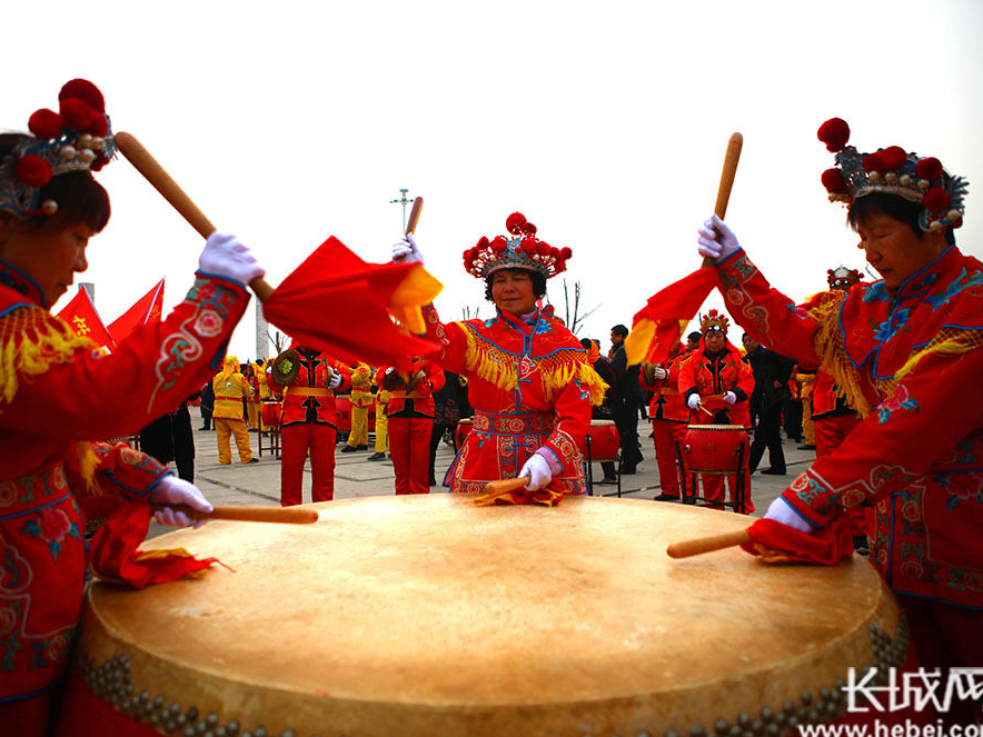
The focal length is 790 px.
> how wide would u say the woman playing drum at pixel (516, 370) is
0.50 meters.
> Estimate the wooden drumstick at pixel (175, 196)'s real width, not how big it looks in the image.
0.03 meters.
> The length of the wooden drumstick at pixel (175, 196) is what?
0.42 meters.
> For the beaded headdress ornament at pixel (46, 155) and the wooden drumstick at pixel (175, 196), which is farther from the camera?
The wooden drumstick.
